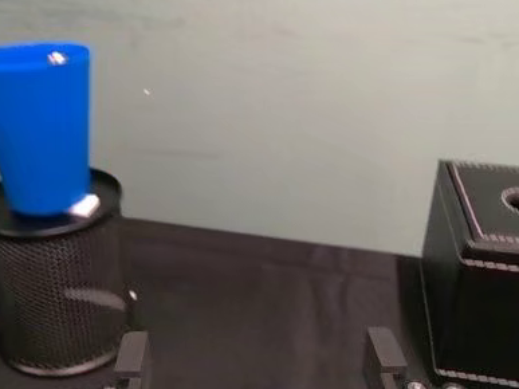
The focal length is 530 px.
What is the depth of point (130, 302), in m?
0.337
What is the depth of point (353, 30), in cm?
66.2
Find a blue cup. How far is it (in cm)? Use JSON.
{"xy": [28, 87], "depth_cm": 24.0}
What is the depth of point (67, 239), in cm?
26.5
